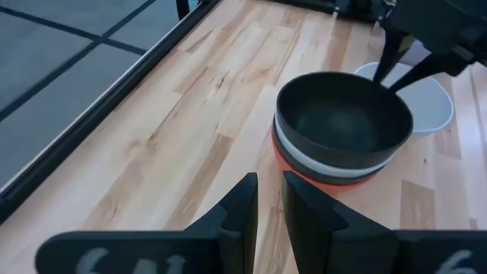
The lateral offset of the white bowl at pixel (x=424, y=96) from the gripper fingertips is 27.5 centimeters right.
The depth of the white bowl at pixel (x=424, y=96) is 39.0 centimeters.
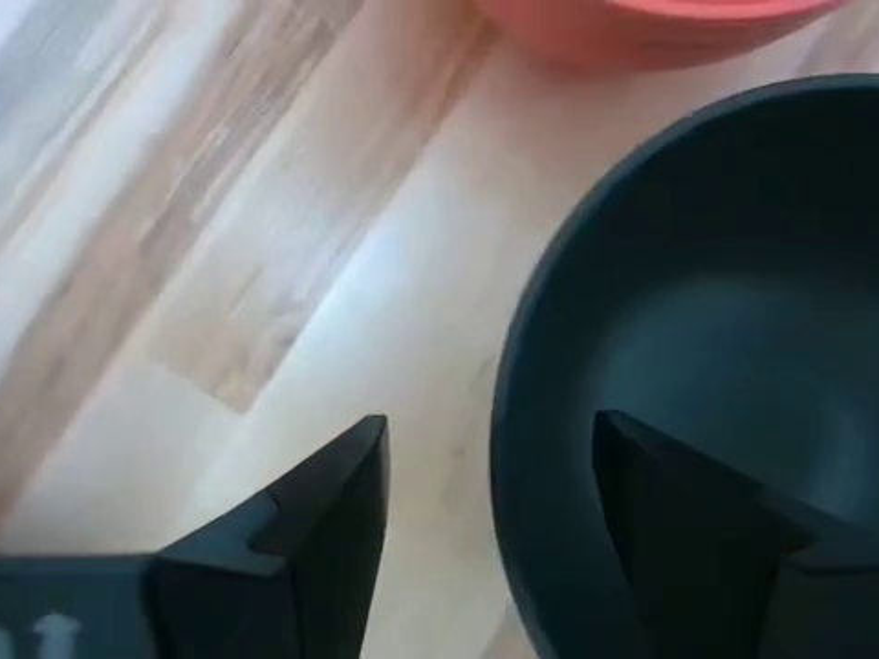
The lateral offset of the black bowl at pixel (x=768, y=304) from the gripper fingertips is 8.7 centimeters right.
The depth of the black bowl at pixel (x=768, y=304) is 17.3 centimeters.
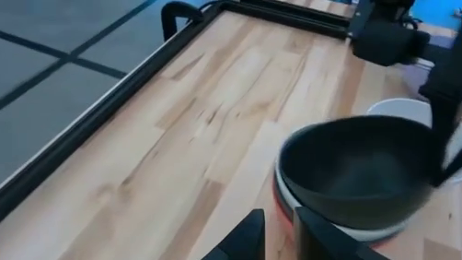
The lateral offset of the white bowl at pixel (x=408, y=109) from the gripper fingertips is 21.6 centimeters right.
The depth of the white bowl at pixel (x=408, y=109) is 42.7 centimeters.
